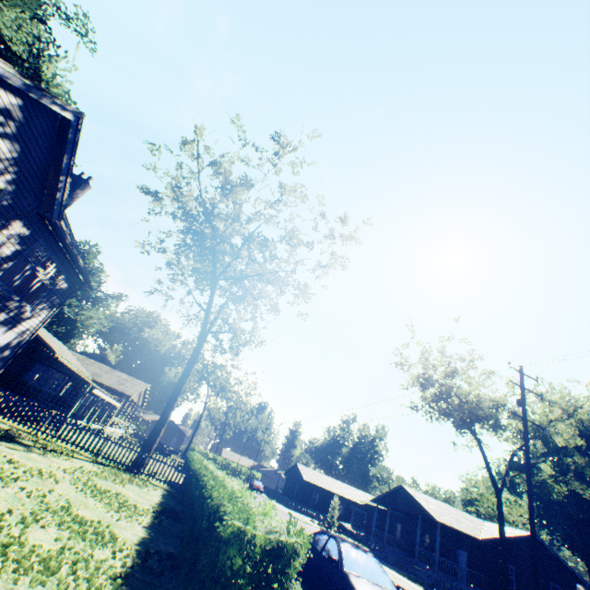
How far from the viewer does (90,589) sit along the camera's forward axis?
178 inches

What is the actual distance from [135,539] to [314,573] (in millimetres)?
4969

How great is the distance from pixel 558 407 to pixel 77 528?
34.8 metres

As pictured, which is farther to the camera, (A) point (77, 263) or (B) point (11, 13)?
(B) point (11, 13)

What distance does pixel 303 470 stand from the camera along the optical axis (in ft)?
174

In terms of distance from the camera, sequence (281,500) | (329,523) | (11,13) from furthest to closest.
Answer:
1. (281,500)
2. (329,523)
3. (11,13)

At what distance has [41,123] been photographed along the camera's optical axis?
8.68 m

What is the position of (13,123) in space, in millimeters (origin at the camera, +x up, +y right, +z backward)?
(4622, -7570, -7930)

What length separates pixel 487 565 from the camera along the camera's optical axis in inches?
1014

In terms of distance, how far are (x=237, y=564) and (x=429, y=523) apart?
3925cm

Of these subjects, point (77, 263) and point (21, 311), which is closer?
point (21, 311)

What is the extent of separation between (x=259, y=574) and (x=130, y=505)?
28.5ft

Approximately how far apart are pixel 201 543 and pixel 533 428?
29.3 m

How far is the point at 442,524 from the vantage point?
90.8 ft

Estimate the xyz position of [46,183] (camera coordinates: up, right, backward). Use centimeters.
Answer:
(369, -824, -979)

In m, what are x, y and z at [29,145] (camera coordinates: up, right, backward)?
(4.39, -7.76, -8.64)

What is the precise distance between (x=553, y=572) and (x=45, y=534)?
1643 inches

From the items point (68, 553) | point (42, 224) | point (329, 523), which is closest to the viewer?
point (68, 553)

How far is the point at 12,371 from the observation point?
2133 centimetres

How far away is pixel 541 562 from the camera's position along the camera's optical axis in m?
27.4

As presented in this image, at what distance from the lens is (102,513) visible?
824 cm

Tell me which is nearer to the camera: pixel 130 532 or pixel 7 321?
pixel 130 532

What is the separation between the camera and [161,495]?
46.2 ft
